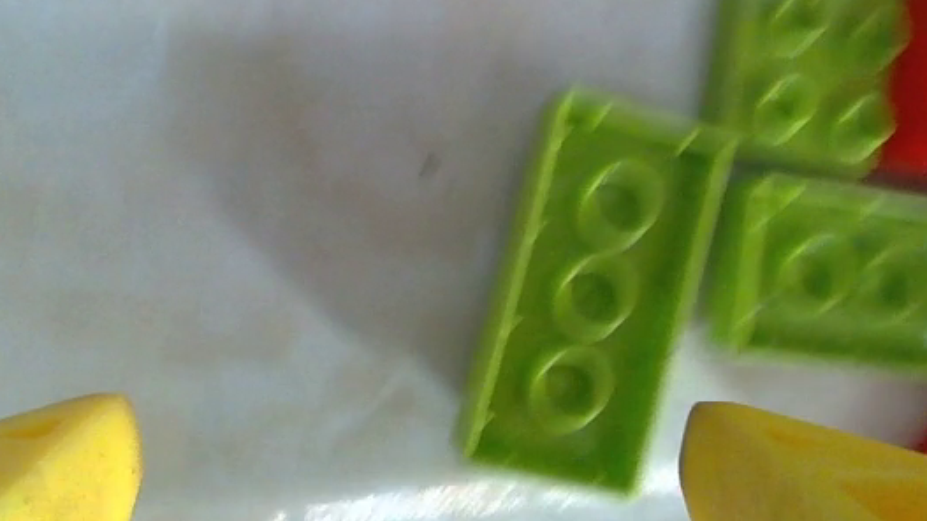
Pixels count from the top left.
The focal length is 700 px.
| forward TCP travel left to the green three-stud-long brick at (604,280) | 2.9 centimetres. |
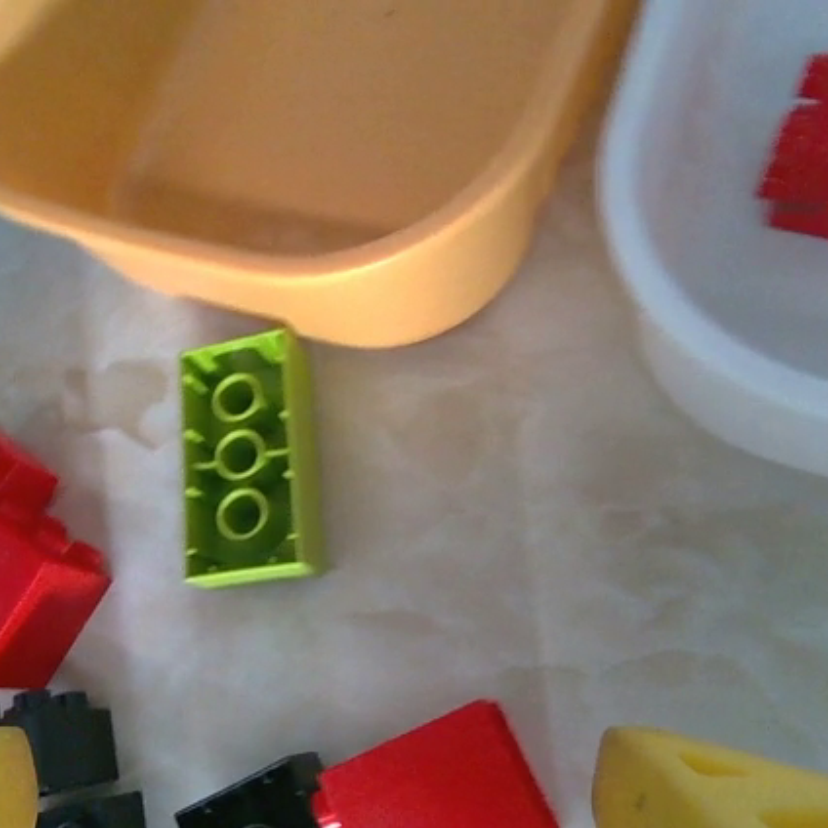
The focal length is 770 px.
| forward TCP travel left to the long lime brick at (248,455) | 12.0 centimetres. |
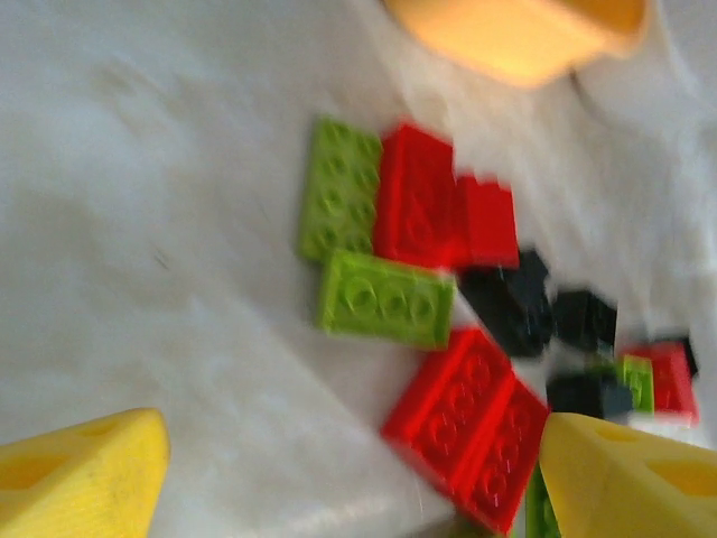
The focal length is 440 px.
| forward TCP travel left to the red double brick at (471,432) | 7.0 centimetres. |
